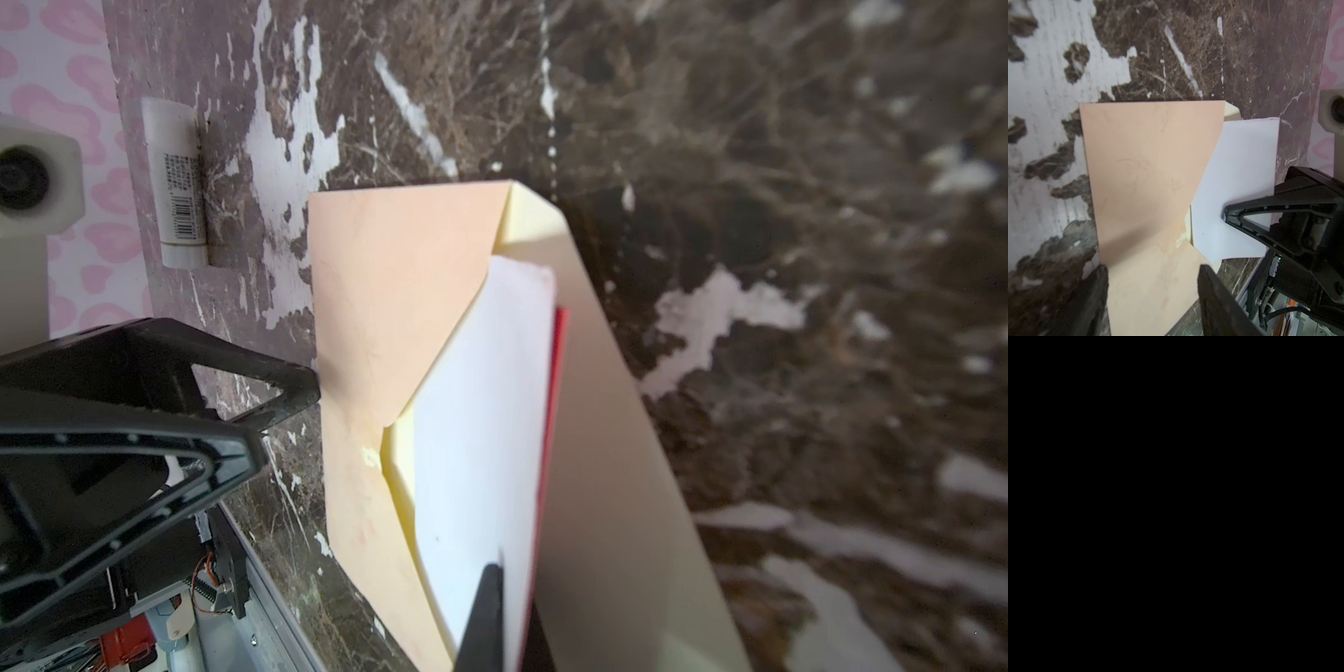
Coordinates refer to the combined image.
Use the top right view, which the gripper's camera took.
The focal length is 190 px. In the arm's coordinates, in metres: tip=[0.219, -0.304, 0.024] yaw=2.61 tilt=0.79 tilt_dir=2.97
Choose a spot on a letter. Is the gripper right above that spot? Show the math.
Letter: pixel (1239, 180)
Spot straight below the gripper: (1128, 258)
Gap right in the picture ~ 0.105 m
Gap up in the picture ~ 0.025 m
Picture right, in the arm's axes = (cos(yaw), sin(yaw)) = (cos(2.61), sin(2.61)) = (-0.862, 0.507)
Picture up, in the arm's axes = (-sin(yaw), cos(yaw)) = (-0.507, -0.862)
Move = gap right * picture right + gap up * picture up = 0.105 * (-0.862, 0.507) + 0.025 * (-0.507, -0.862) = (-0.103, 0.032) m
Target = tip + move = (0.219, -0.304) + (-0.103, 0.032) = (0.116, -0.272) m
Distance to move = sqrt((-0.103)**2 + 0.032**2) = 0.108 m
Lined up (within 0.02 m)? 0.108 >= 0.02, so no
